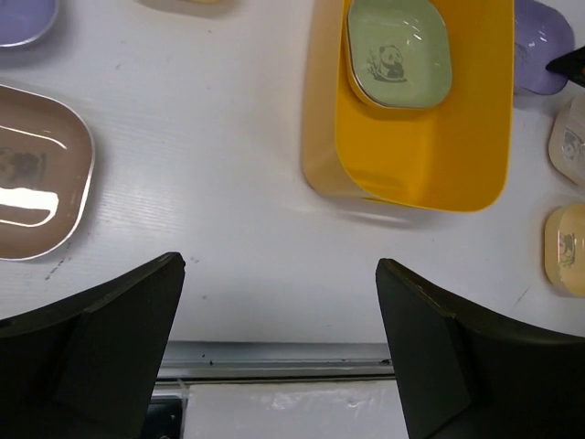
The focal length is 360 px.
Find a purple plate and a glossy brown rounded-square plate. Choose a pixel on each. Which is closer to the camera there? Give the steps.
Purple plate: at (545, 37), depth ~ 53.6 cm
Glossy brown rounded-square plate: at (46, 141), depth ~ 33.0 cm
Depths: 33.0 < 53.6
Closer: glossy brown rounded-square plate
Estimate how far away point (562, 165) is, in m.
0.577
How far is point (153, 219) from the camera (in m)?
0.361
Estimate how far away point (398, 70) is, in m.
0.453
